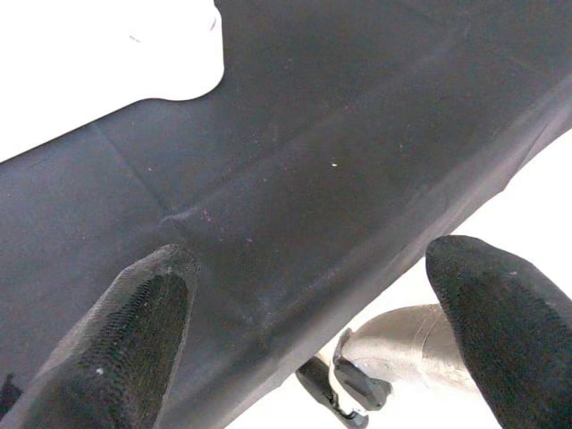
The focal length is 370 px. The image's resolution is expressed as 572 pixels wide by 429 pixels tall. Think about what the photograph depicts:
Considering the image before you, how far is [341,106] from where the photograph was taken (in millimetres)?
273

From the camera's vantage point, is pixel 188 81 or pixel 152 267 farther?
pixel 188 81

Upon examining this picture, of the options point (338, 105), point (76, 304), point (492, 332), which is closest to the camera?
point (492, 332)

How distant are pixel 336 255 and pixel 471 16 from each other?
268 mm

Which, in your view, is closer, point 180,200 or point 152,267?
point 152,267

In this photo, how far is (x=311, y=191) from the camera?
9.35 inches

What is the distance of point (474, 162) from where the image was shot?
26.7 cm

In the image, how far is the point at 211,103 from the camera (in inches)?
10.50

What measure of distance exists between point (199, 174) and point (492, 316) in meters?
0.196

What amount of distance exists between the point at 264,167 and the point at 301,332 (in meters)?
0.107

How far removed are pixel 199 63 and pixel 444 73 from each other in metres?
0.195

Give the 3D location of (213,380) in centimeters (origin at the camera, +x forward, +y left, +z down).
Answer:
(19.2, 4.0, 8.8)

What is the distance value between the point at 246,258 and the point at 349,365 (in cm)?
43.1

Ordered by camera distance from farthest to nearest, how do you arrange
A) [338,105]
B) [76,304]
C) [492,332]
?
[338,105] → [76,304] → [492,332]

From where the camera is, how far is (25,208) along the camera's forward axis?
0.720 feet

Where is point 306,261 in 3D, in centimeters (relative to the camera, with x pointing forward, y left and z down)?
(21.8, -1.0, 2.9)

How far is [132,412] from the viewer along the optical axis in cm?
6.2

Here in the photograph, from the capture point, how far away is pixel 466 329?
0.082 metres

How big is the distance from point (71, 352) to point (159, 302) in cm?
2.0

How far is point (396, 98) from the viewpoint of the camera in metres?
0.281

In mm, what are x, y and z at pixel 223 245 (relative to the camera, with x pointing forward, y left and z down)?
(217, 39, 19)

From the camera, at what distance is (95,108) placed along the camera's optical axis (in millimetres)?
251
